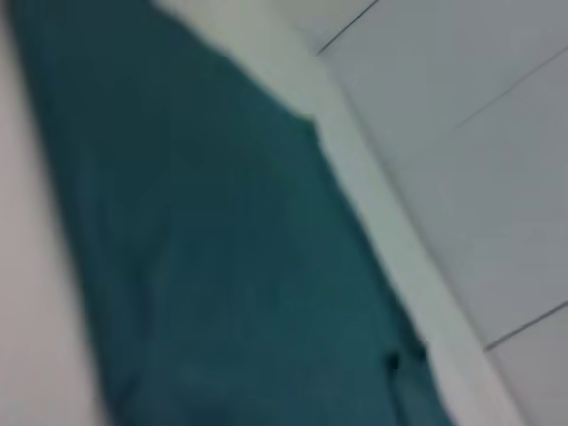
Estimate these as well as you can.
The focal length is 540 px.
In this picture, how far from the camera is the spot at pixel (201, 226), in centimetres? 39.4
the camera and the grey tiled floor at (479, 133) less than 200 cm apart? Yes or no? yes
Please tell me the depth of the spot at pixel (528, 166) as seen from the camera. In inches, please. 38.2
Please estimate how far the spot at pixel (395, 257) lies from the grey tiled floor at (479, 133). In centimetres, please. 41.6
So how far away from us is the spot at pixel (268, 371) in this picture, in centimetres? 35.6
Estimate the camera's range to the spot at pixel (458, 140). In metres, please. 1.061
